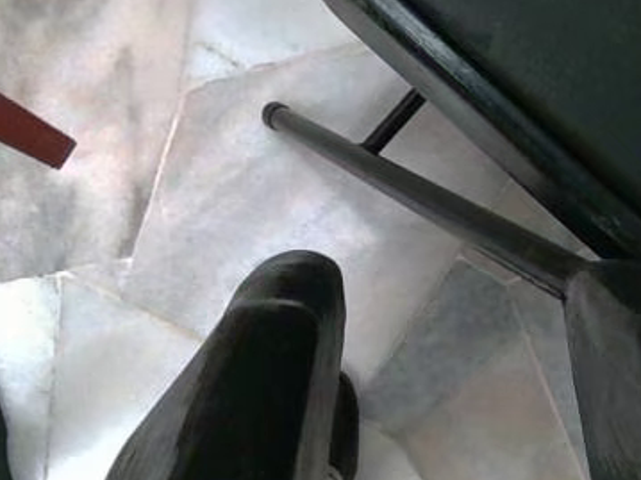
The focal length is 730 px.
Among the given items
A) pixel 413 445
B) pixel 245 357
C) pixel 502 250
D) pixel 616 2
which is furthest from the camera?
pixel 413 445

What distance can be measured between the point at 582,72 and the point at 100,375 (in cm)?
54.3

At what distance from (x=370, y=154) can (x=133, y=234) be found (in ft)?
0.897

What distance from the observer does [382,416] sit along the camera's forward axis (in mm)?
654

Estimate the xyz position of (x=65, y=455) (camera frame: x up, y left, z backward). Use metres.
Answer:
(-0.192, 0.224, -0.669)

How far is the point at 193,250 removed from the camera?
666mm

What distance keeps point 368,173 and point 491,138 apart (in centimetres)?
21.9

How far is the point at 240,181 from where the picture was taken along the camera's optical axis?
2.179ft

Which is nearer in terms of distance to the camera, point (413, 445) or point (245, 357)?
point (245, 357)

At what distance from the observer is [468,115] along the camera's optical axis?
0.856ft

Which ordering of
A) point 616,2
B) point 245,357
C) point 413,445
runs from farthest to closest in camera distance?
point 413,445
point 616,2
point 245,357

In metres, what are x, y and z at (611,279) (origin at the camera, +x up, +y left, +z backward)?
(-0.005, -0.036, -0.084)

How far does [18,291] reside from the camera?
0.673 meters

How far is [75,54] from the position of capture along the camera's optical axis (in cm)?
67.6

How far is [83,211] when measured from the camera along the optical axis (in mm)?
671

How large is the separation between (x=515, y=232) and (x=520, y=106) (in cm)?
11.2

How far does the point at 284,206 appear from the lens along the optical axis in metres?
0.662

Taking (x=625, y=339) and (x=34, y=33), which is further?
(x=34, y=33)

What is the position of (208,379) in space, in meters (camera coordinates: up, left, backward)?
(-0.013, 0.010, -0.069)

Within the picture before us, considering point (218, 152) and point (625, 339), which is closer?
point (625, 339)

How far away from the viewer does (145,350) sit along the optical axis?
66.6cm

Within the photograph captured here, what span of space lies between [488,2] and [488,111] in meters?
0.038

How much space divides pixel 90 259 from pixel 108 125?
0.398 ft
